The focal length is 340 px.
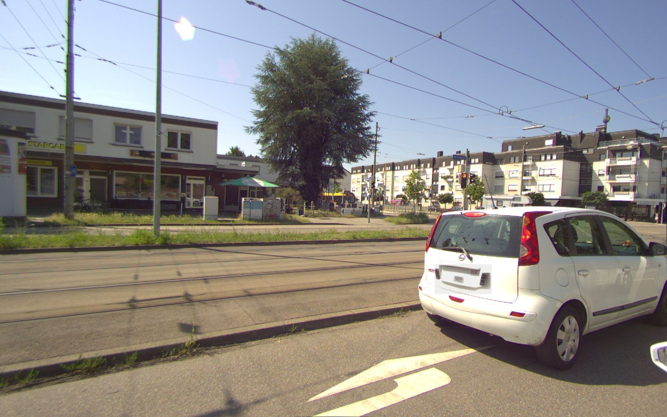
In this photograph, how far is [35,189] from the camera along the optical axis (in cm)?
2292

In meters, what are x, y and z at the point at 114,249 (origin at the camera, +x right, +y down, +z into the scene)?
(-5.58, 0.94, 8.63)

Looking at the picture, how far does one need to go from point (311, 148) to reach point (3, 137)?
2556cm

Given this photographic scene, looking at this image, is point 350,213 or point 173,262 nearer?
point 173,262

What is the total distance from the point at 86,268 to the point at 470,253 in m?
6.85

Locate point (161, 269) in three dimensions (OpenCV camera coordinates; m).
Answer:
(-3.46, 1.12, 6.80)

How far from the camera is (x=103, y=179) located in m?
25.5

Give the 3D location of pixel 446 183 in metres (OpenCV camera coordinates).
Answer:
(25.64, -6.16, 79.34)

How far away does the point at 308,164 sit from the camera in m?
37.1

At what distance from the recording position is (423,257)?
4266mm

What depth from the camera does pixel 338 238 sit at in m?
12.4

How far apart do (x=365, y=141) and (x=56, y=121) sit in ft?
94.9

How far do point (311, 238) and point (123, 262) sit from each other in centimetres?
592

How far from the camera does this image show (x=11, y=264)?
6.68 m

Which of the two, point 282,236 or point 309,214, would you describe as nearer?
point 282,236

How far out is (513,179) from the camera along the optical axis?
225 ft

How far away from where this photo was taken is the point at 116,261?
24.4ft

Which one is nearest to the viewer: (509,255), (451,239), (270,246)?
(509,255)

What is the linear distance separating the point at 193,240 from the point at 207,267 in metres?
3.06

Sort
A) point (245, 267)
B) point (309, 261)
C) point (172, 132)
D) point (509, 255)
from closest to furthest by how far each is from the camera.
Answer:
point (509, 255)
point (245, 267)
point (309, 261)
point (172, 132)

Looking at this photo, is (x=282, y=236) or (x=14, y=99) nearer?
(x=282, y=236)

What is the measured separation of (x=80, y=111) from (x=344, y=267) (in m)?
23.7

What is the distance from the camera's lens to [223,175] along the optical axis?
98.9ft
